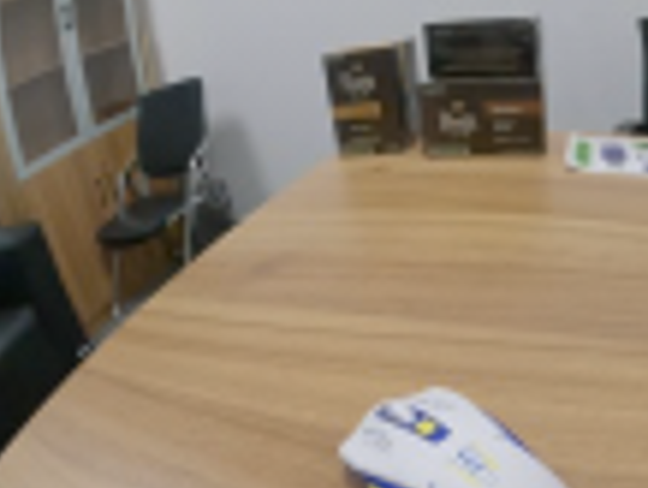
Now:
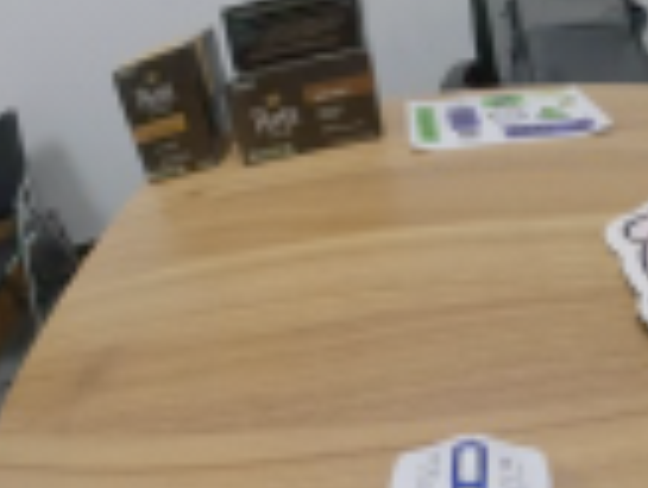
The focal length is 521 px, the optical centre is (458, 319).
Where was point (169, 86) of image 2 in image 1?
[371, 77]
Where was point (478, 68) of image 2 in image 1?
[644, 126]
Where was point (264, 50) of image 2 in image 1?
[455, 64]
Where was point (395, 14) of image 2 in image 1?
[575, 68]
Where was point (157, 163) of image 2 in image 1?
[350, 139]
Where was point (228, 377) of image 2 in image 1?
[384, 284]
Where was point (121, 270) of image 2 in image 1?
[306, 208]
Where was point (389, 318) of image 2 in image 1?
[519, 268]
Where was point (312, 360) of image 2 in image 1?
[452, 283]
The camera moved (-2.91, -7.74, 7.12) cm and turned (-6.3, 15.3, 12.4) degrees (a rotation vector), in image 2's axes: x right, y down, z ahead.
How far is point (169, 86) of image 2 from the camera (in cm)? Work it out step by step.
In image 1: (371, 77)
Lens distortion: too large to triangulate
Depth by eye ≈ 43.6 cm
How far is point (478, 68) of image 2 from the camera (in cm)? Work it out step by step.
In image 1: (644, 126)
Lens distortion: too large to triangulate
Depth by eye ≈ 114.2 cm
